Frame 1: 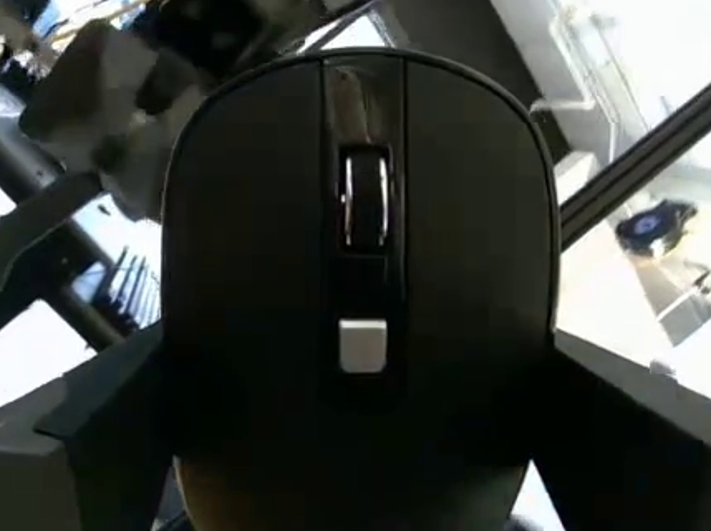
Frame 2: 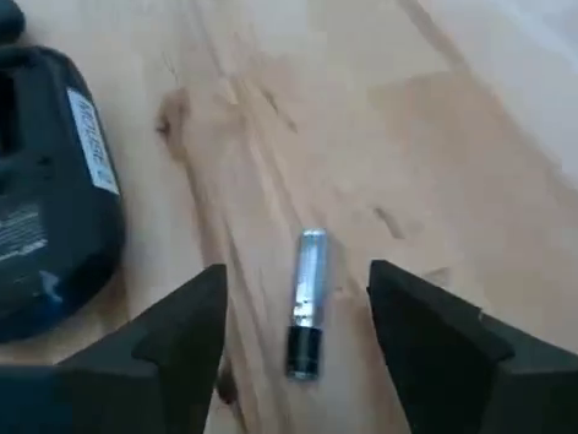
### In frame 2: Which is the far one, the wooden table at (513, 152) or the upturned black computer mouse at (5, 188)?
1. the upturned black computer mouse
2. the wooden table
2

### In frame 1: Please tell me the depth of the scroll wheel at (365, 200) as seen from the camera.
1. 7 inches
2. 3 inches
2

